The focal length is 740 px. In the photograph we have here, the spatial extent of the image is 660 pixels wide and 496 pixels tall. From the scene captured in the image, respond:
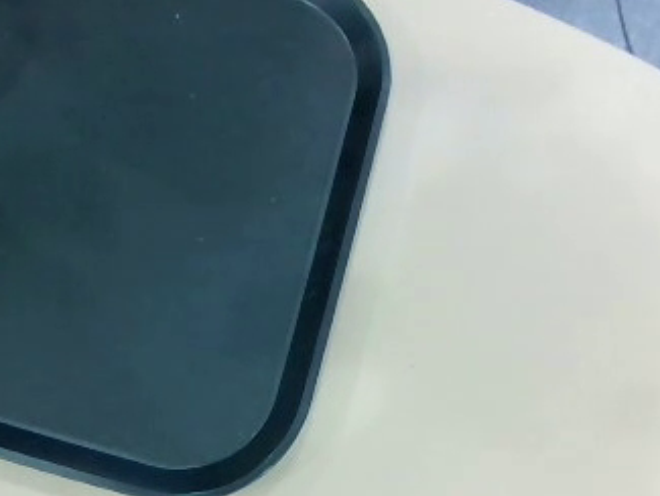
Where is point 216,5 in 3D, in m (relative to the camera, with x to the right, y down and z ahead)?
(-0.055, -0.124, 0.354)

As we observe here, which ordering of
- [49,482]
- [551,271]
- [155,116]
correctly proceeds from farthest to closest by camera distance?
[551,271], [155,116], [49,482]

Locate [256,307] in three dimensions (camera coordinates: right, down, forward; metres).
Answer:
(-0.033, 0.027, 0.331)

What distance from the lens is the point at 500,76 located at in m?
0.38

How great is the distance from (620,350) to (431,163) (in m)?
0.14

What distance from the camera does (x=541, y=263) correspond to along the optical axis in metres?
0.37

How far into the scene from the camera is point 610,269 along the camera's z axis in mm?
377

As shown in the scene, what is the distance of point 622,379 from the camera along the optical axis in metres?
0.37

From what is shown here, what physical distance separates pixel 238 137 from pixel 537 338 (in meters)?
0.18

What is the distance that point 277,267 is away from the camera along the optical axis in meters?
0.34

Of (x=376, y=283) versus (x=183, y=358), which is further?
(x=376, y=283)

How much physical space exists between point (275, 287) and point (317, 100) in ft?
0.31

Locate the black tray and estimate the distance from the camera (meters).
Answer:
(110, 238), 0.324 meters

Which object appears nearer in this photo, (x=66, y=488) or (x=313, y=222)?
(x=66, y=488)

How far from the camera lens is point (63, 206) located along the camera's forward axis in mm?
322

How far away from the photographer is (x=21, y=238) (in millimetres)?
316

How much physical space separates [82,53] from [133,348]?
14.6 cm

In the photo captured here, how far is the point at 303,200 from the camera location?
1.131ft
